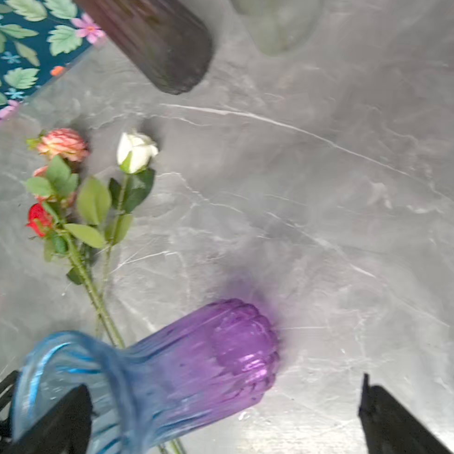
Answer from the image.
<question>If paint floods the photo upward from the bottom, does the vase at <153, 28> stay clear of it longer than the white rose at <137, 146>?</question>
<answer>yes</answer>
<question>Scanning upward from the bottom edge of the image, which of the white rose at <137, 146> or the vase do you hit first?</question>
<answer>the white rose</answer>
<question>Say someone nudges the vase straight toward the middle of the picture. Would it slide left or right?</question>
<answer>right</answer>
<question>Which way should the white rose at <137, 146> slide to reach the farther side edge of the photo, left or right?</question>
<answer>right</answer>
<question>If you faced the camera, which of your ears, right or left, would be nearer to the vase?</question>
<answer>right</answer>
